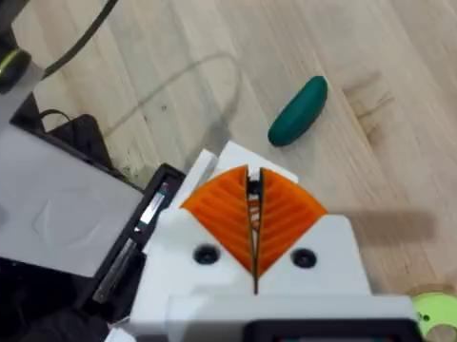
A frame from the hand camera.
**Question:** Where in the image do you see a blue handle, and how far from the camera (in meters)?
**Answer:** Blue handle not visible.

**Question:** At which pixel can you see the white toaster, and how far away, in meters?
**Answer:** No white toaster visible.

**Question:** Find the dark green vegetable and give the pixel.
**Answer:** x=299, y=112

